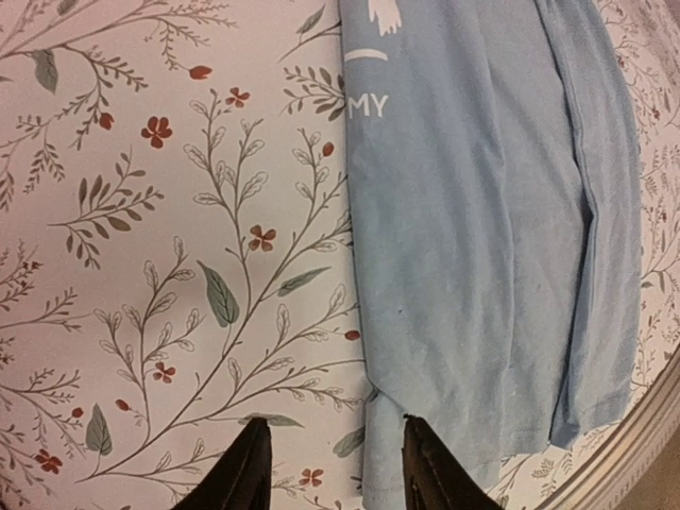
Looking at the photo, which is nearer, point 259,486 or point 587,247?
point 259,486

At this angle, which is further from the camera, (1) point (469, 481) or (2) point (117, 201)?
(2) point (117, 201)

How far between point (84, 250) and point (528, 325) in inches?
10.68

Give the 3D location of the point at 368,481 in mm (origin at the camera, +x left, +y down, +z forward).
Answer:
(-19, 142, 191)

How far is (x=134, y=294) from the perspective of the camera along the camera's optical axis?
0.532ft

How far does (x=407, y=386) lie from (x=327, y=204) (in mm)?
112

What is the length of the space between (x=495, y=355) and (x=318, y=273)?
0.13 metres

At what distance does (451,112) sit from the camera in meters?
0.20

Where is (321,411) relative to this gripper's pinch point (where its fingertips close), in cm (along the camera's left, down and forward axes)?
(0.9, 3.7, 9.1)

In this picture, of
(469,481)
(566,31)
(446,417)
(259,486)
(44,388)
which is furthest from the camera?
(566,31)

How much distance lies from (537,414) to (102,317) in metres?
0.29

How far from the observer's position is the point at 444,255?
0.20 m

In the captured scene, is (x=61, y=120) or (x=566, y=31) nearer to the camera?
(x=61, y=120)

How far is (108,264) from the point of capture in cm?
15.9

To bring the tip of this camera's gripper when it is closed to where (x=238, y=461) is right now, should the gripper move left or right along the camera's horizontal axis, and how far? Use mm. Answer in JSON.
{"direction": "left", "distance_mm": 22}

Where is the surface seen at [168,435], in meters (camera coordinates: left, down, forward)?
(0.092, 0.101, 0.165)

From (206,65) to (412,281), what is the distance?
0.16 metres

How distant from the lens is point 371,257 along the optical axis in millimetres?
190

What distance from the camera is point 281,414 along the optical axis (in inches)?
7.08

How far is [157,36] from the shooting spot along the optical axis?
0.16m

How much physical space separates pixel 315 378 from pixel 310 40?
18.7 centimetres

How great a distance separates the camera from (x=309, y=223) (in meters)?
0.18

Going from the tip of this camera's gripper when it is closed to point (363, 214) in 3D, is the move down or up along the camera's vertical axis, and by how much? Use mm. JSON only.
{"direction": "up", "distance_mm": 71}

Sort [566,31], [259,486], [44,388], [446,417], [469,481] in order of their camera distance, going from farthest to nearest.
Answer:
1. [566,31]
2. [446,417]
3. [44,388]
4. [259,486]
5. [469,481]

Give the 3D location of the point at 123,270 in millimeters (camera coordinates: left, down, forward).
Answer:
(107, 10, 161)

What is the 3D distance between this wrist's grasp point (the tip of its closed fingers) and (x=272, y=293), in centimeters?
9.6

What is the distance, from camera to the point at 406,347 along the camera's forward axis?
196mm
